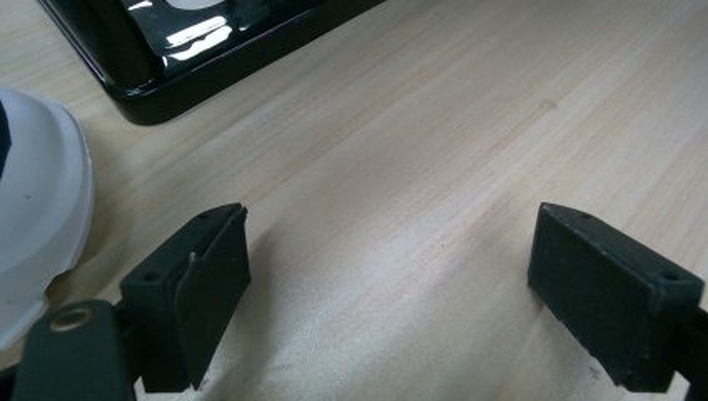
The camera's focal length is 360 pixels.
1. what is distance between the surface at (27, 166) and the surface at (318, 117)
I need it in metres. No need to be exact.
About 0.08 metres apart.
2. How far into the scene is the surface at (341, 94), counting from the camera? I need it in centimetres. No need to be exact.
It's about 14 centimetres away.
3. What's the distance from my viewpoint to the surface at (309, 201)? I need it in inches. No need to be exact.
Roughly 4 inches.
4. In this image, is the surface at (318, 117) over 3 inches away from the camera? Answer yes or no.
Yes
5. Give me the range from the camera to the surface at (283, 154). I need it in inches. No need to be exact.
Its depth is about 5 inches.
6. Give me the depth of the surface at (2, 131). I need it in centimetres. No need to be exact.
Roughly 8 centimetres from the viewpoint.
